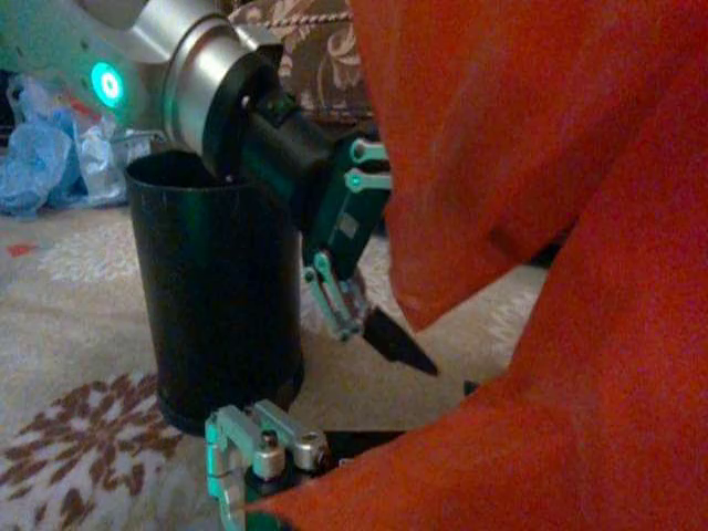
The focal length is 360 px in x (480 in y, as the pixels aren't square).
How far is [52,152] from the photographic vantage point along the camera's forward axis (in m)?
1.060

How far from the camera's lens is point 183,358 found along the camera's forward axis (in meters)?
0.465

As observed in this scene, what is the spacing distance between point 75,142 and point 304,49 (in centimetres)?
77.7

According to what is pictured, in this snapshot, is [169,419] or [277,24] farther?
[277,24]

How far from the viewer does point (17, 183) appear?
1.017 meters

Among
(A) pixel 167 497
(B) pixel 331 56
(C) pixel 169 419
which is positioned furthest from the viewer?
(B) pixel 331 56

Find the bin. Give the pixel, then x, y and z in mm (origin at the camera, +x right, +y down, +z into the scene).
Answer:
[215,283], at (-171, 9, 432)

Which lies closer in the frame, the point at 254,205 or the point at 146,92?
the point at 146,92

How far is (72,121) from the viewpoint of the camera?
1106mm

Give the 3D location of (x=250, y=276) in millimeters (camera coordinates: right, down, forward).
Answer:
(-133, 2, 448)

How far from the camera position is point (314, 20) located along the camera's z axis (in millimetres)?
824

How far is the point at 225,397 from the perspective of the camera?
0.480 metres

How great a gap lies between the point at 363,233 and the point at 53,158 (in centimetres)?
124.3

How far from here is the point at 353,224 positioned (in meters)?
0.229

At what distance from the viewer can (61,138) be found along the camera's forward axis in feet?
3.515

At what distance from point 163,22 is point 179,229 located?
8.94 inches

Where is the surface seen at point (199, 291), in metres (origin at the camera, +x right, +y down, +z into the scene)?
(-0.190, 0.016, 0.433)

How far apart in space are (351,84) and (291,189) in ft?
2.135
